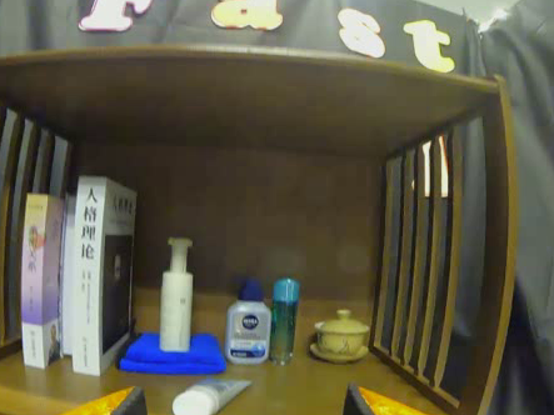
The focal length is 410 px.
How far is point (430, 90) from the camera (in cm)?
35.9
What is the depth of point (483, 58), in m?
1.231
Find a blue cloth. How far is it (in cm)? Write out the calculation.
Location: (199, 361)
Endpoints: (125, 352), (222, 354)
Span in the image = √((222 − 125)² + (354 − 352)²) = 97 px
True span ≈ 12.2 cm
Distance = focal length × true span / span in the image = 410 × 12.2 / 97 = 51.6 cm
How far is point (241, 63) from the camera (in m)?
0.338
